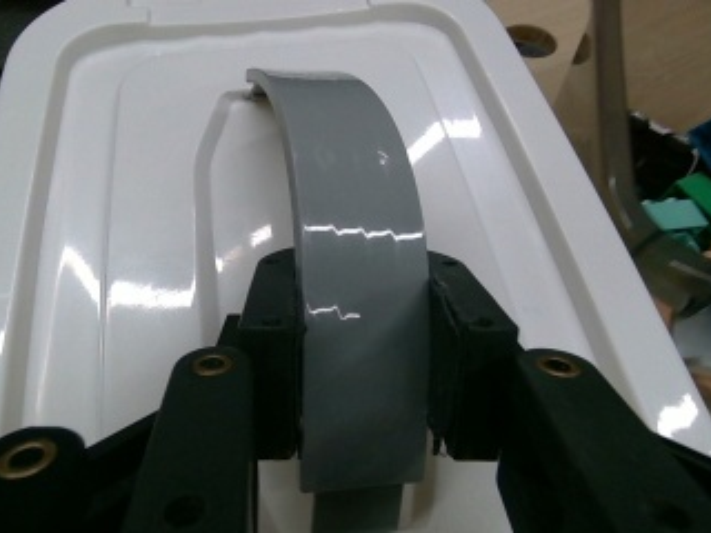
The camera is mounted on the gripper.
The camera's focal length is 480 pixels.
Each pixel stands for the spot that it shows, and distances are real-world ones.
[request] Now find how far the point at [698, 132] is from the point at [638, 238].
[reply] 21.6 centimeters
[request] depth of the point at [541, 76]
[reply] 41.2 centimeters
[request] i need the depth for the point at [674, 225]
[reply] 28.4 centimeters
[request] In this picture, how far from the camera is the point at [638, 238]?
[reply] 16.6 centimeters
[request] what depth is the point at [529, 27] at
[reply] 44.9 centimeters
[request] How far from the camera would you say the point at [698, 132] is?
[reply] 32.4 centimeters
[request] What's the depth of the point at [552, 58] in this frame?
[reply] 42.5 centimeters
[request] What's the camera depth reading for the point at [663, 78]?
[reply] 41.7 centimeters
